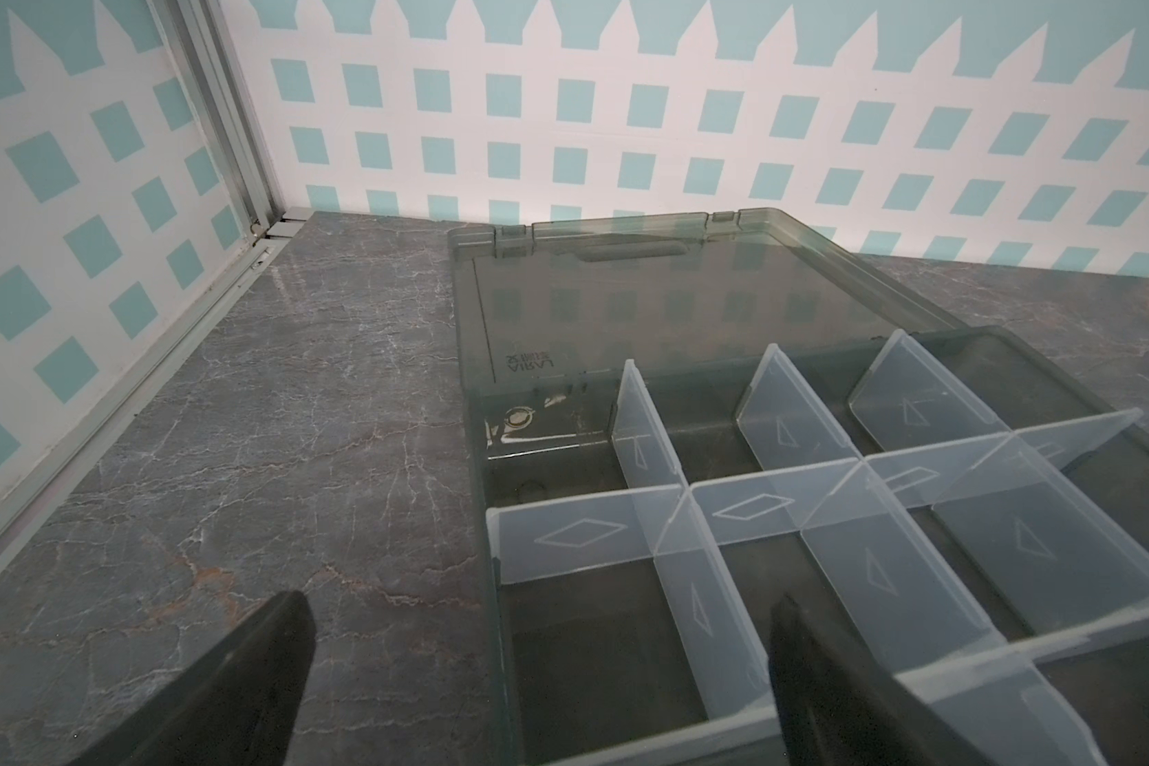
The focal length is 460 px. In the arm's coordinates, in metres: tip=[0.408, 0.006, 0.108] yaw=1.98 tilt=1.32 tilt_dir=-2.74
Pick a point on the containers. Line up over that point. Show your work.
Containers: pixel (611, 645)
Spot straight below the gripper: (520, 745)
Gap right in the image ~ 0.035 m
Gap up in the image ~ 0.028 m
Image right, in the arm's axes = (cos(yaw), sin(yaw)) = (cos(1.98), sin(1.98)) = (-0.398, 0.917)
Image up, in the arm's axes = (-sin(yaw), cos(yaw)) = (-0.917, -0.398)
Move = gap right * image right + gap up * image up = 0.035 * (-0.398, 0.917) + 0.028 * (-0.917, -0.398) = (-0.040, 0.021) m
Target = tip + move = (0.408, 0.006) + (-0.040, 0.021) = (0.368, 0.027) m
Length of the move = sqrt((-0.040)**2 + 0.021**2) = 0.045 m
Lined up to begin with (within 0.02 m)? 0.045 >= 0.02, so no
